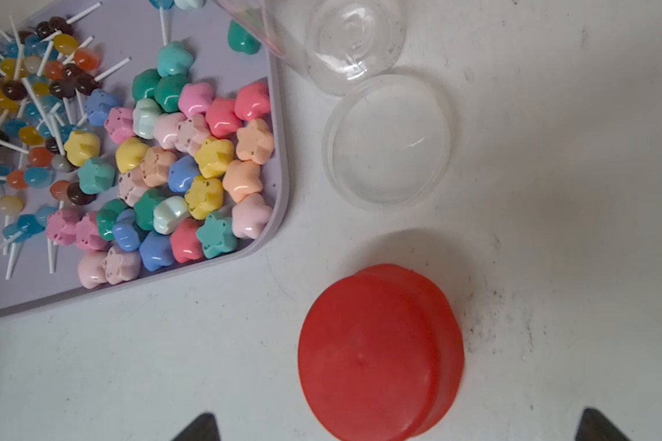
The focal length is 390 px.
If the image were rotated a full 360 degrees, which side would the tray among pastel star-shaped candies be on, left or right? left
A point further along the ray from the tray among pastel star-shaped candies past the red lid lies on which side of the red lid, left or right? right
